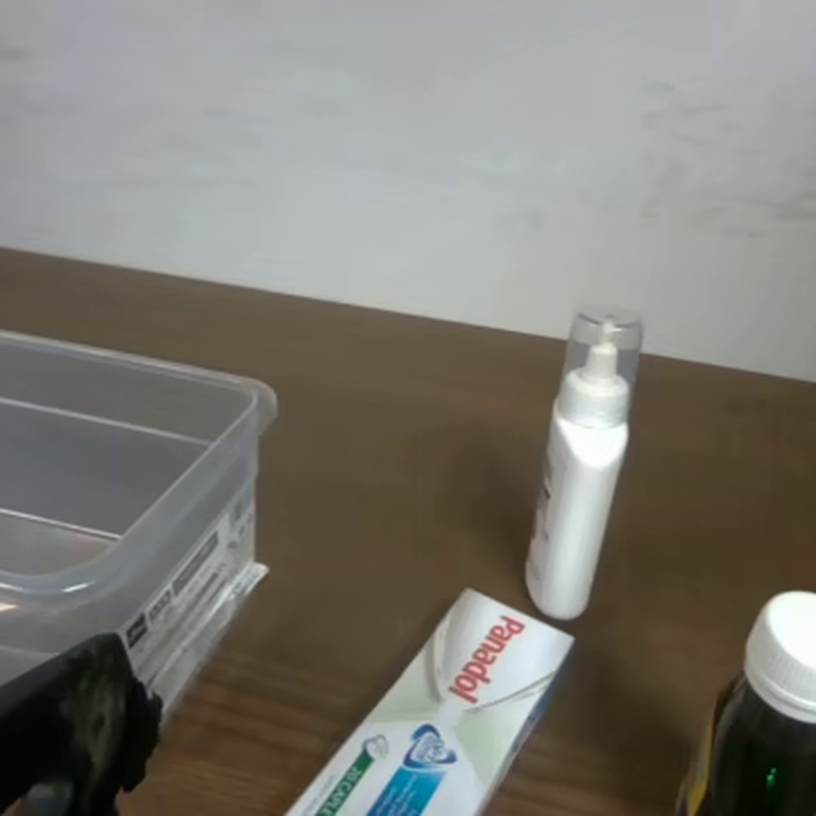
Q: How much approach distance remains between the fingertips and the box @ [420, 762]?
A: 10.0 cm.
Q: sideways move needed to align with the bottle @ [762, 755]?
A: 7.4 cm right.
Q: Right or left: which way to slide the gripper toward the box @ [420, 762]?
A: Left.
Q: What forward distance along the gripper's pointing direction separates the fingertips from the bottle @ [762, 755]?
A: 6.9 cm.
